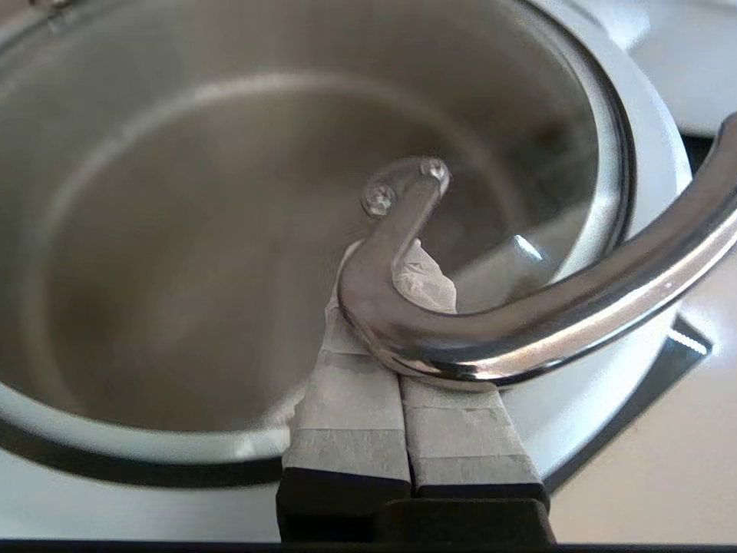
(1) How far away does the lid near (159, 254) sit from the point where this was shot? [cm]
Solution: 32.1
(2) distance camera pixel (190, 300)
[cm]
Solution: 30.8
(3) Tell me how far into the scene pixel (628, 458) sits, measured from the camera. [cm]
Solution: 28.2
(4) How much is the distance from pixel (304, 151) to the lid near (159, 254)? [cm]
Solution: 12.3
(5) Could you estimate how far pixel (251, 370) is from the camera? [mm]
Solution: 285
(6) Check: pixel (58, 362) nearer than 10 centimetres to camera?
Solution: no
